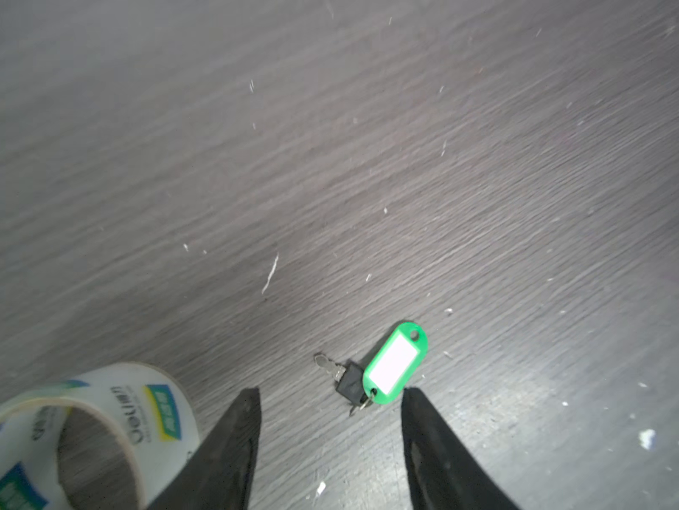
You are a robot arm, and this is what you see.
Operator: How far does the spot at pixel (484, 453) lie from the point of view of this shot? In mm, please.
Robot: 173 mm
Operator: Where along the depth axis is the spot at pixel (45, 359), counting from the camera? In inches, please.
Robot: 6.4 in
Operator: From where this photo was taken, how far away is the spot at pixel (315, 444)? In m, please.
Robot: 0.167 m
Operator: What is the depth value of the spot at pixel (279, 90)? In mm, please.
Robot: 194 mm
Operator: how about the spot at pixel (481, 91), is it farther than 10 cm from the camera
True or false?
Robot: true
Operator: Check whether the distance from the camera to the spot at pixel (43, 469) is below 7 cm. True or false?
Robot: false
